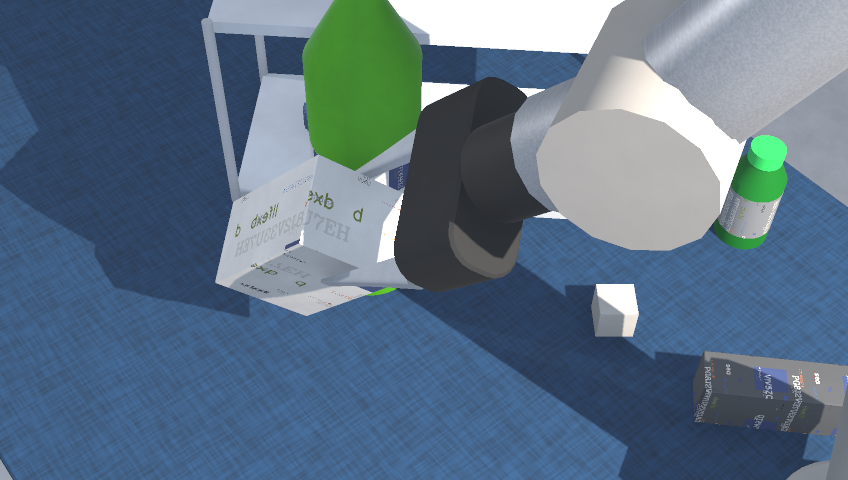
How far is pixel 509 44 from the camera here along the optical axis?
87.8cm

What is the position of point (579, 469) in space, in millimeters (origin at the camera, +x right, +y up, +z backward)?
(120, -177, -864)

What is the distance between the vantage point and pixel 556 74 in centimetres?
115.9

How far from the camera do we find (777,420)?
0.877 m

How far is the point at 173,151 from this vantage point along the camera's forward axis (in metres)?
1.078

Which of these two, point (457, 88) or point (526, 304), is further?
point (457, 88)

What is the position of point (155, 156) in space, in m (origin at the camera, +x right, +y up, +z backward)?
(-0.258, 0.080, -1.074)

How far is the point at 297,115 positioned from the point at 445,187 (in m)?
0.479

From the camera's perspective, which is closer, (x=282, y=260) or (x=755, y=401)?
(x=282, y=260)

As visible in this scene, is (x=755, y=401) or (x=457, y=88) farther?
(x=457, y=88)

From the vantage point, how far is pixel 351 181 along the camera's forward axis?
78.0cm

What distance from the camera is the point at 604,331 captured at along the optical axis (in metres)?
0.940

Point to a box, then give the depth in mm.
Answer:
(308, 235), 747 mm

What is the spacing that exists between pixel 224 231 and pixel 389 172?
0.733 ft

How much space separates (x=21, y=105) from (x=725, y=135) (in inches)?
31.95

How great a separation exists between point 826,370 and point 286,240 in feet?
1.425

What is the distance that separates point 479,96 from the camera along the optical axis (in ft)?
2.167

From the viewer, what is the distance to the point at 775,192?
955 mm
